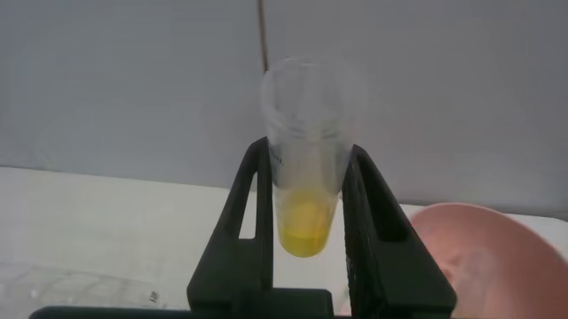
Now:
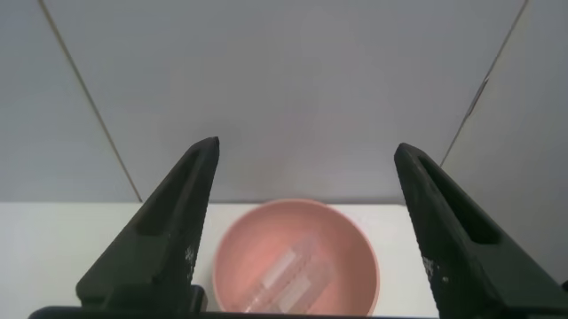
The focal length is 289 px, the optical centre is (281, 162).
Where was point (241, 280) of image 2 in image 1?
hidden
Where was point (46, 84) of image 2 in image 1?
[236, 76]
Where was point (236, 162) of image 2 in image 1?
[390, 160]
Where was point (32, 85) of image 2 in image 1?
[223, 76]
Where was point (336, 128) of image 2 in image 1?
[514, 132]
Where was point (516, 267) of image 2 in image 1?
on the gripper
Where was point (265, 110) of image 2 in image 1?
[444, 110]
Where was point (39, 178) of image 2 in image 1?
[194, 162]
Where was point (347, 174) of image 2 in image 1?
[504, 180]
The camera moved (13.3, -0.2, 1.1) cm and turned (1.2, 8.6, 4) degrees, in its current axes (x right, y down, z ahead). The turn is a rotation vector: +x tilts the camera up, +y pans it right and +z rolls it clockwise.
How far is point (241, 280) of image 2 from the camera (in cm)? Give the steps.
In image 1: hidden, so can't triangulate
Estimated depth ≈ 28.7 cm
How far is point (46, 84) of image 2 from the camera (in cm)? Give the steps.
In image 1: (236, 76)
Lens distortion: small
Without the rotation = (236, 76) rotated by (-1.2, -8.6, -4) degrees = (185, 84)
Disparity in x = 185 − 46 = 139 px
Pixels from centre = 185 − 281 = -96 px
Depth = (focal length × move right − pixels from centre × move ahead) / disparity = (289 × 13.3 − (-96) × 1.1) / 139 = (3843.7 − (-105.6)) / 139 = 3949.3 / 139 = 28.4 cm
